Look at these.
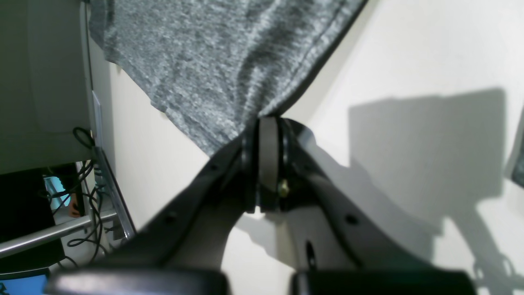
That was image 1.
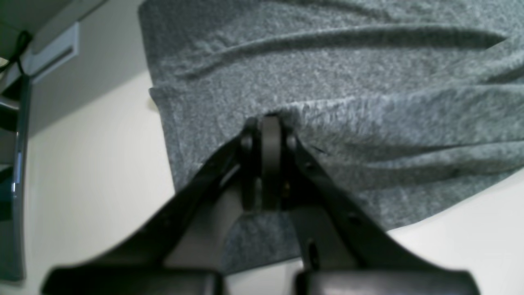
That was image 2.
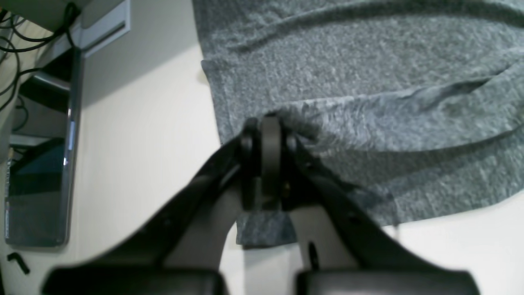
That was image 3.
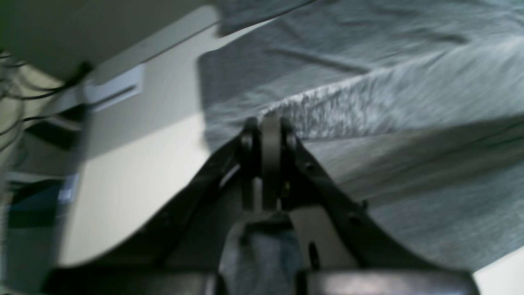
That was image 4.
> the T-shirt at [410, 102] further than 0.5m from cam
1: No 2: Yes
1
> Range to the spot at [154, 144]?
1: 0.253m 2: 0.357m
2
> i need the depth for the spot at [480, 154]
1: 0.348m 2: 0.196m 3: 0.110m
2
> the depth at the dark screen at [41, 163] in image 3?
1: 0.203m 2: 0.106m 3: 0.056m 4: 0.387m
4
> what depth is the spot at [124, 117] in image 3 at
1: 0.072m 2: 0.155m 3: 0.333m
3
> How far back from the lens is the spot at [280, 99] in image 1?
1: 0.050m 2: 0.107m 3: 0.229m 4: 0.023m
2
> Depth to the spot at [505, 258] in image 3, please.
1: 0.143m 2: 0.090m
1
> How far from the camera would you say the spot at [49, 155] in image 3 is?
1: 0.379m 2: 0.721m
1
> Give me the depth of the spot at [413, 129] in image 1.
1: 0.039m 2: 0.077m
2
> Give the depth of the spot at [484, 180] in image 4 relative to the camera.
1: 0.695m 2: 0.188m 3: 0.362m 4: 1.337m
2
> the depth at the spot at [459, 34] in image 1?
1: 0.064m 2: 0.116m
1
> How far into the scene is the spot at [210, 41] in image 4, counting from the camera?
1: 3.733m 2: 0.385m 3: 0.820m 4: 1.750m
2
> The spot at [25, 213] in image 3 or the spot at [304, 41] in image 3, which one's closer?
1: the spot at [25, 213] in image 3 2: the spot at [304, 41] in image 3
2
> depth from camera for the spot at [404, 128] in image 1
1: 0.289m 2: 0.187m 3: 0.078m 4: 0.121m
3
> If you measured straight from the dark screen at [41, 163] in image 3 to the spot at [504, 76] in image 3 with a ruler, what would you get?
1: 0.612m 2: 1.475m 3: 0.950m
1
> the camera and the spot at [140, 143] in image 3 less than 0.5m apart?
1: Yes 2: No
1
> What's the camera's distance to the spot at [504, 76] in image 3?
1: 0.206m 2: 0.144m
2
